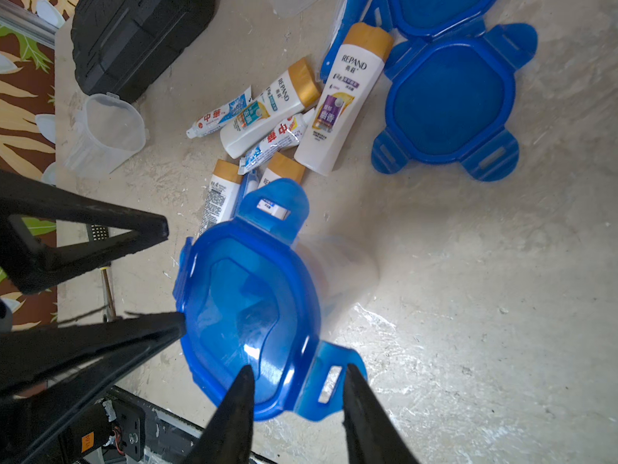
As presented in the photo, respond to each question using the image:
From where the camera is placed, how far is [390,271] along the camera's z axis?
0.23 metres

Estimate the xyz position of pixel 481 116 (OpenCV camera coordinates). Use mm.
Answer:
(125, -78, 196)

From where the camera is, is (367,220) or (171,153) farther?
(171,153)

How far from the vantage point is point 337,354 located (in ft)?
0.34

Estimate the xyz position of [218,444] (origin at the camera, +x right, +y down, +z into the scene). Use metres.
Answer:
(-0.022, 0.047, 0.061)

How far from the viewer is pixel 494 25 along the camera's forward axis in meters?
0.20

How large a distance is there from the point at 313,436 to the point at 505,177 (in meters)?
0.28

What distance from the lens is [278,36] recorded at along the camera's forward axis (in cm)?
28.7

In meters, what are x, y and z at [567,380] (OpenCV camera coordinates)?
(0.171, 0.092, 0.182)

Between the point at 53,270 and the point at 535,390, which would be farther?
the point at 535,390

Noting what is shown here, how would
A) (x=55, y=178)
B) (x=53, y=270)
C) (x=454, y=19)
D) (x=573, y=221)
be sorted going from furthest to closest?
1. (x=55, y=178)
2. (x=454, y=19)
3. (x=573, y=221)
4. (x=53, y=270)

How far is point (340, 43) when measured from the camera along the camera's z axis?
240 millimetres

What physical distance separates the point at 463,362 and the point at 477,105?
181 mm

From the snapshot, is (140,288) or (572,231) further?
(140,288)

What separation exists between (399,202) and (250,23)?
26.6 centimetres

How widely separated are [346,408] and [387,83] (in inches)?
9.31

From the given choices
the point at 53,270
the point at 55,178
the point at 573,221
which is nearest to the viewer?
the point at 53,270

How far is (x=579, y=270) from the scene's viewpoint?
17.9 centimetres

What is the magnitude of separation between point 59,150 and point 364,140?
70.0cm

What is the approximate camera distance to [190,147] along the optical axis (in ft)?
1.16

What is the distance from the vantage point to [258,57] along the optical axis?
300mm

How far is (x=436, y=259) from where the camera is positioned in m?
0.22
